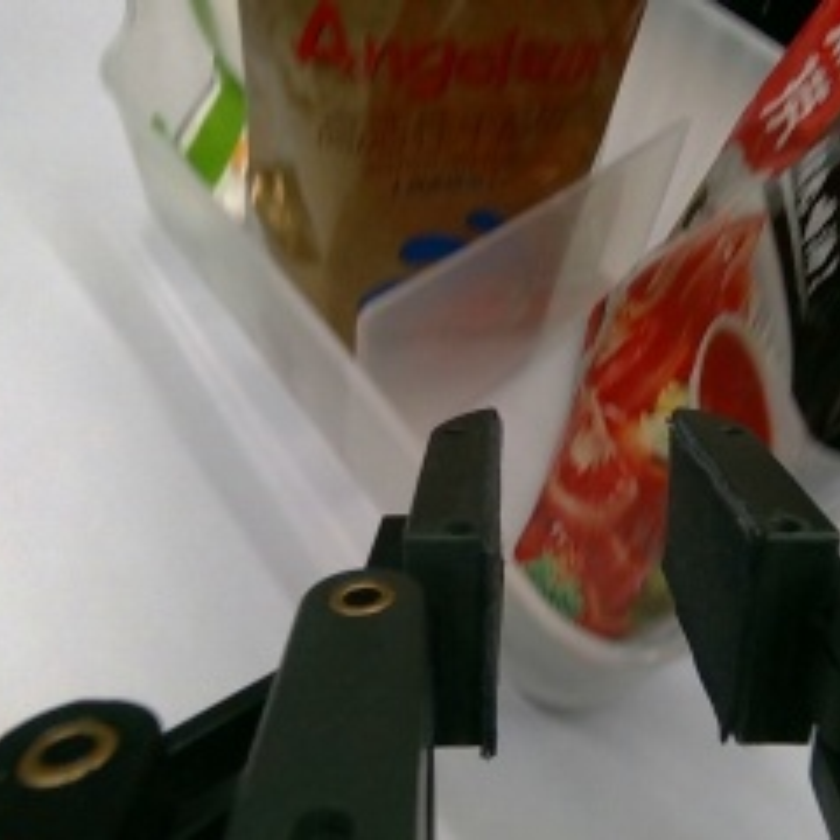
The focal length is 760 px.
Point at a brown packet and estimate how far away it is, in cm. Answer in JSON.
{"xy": [432, 103], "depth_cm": 14.6}
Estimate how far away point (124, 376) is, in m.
0.208
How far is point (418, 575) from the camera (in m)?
0.075
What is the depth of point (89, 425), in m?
0.197
